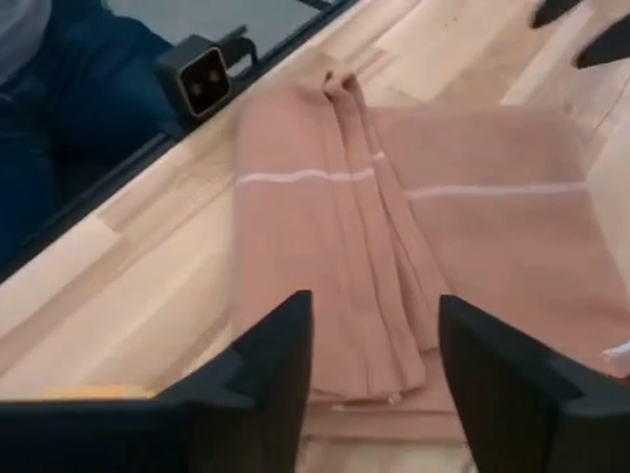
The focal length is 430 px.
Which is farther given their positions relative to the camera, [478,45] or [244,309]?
[478,45]

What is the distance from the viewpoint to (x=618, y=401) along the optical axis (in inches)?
2.22

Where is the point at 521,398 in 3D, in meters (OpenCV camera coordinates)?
(0.033, 0.026, 0.065)

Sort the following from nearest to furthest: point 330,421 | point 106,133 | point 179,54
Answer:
point 330,421 < point 179,54 < point 106,133

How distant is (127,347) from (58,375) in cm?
4.0

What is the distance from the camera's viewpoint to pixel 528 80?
0.35 m

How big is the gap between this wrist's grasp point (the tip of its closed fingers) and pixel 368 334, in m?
0.15

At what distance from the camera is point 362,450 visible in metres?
0.22

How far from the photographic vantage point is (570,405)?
0.06 m

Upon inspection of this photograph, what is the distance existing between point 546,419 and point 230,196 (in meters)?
0.28

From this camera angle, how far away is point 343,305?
263mm

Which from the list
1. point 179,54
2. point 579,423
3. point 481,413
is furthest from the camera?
point 179,54

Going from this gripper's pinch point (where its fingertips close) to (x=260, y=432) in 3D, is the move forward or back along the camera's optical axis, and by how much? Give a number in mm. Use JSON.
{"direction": "back", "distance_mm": 49}

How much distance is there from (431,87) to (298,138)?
12.6cm

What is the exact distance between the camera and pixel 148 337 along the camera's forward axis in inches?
10.25

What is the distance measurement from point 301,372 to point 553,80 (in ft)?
1.23

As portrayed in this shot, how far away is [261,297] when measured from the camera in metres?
0.27

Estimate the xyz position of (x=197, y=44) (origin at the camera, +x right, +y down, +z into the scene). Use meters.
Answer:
(-0.088, -0.146, 0.325)

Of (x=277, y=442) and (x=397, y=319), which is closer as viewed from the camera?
(x=277, y=442)

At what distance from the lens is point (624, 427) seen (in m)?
0.04

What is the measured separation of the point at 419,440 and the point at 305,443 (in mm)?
60

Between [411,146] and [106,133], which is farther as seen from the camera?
[106,133]

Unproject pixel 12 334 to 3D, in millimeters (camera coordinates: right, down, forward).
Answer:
(-184, 60, 266)

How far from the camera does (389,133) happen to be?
0.34 m

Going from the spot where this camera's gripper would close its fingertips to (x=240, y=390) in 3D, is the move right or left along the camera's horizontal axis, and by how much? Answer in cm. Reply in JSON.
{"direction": "left", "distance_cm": 2.7}

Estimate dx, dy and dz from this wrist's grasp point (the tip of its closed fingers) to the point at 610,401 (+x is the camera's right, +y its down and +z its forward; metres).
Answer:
(0.025, 0.004, -0.052)

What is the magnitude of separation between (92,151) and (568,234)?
0.78 metres
